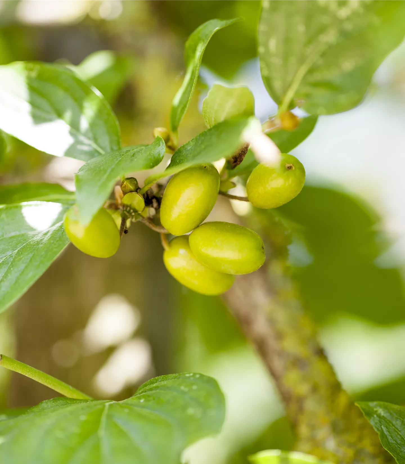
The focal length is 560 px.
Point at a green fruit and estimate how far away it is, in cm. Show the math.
Position in the image: (227, 247)
Opposite edges: (189, 237), (265, 257)
Span in the image = sqrt((265 - 189)^2 + (257 - 237)^2) = 79 px
Actual span ≈ 1.6 cm
Depth = focal length * actual span / span in the image = 560 * 1.6 / 79 = 11.3 cm
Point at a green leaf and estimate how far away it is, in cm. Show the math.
Position in the image: (193, 67)
Opposite edges: (170, 127), (212, 20)
Span in the image = sqrt((212 - 170)^2 + (127 - 20)^2) = 115 px
Actual span ≈ 2.6 cm
Depth = focal length * actual span / span in the image = 560 * 2.6 / 115 = 12.7 cm
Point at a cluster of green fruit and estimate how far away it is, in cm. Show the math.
Position in the image: (187, 215)
Opposite edges: (75, 245), (298, 193)
Span in the image = sqrt((298 - 75)^2 + (245 - 193)^2) = 229 px
Actual span ≈ 4.8 cm
Depth = focal length * actual span / span in the image = 560 * 4.8 / 229 = 11.7 cm
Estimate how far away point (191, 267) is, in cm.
12.8
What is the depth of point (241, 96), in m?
0.124
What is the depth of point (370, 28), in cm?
12.8
